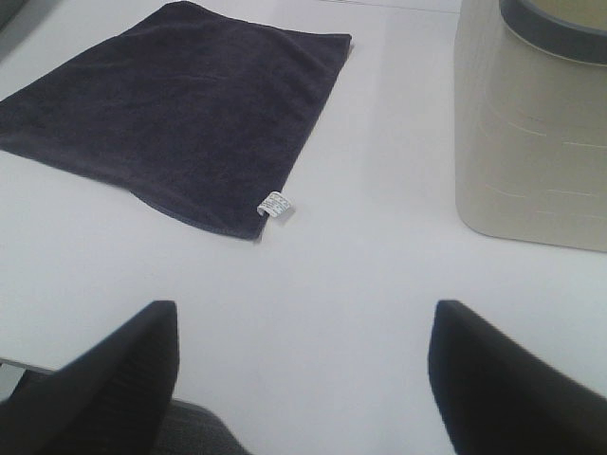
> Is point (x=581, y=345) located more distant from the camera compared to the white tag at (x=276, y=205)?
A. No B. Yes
A
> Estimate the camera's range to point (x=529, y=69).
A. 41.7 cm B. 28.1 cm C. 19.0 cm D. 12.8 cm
B
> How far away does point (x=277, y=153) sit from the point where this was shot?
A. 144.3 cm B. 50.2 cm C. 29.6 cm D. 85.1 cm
B
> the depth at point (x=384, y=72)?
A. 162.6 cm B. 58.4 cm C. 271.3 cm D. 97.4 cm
B
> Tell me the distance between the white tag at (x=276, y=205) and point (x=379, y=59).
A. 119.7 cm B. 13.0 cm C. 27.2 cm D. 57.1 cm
C
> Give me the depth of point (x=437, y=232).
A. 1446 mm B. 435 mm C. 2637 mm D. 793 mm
B
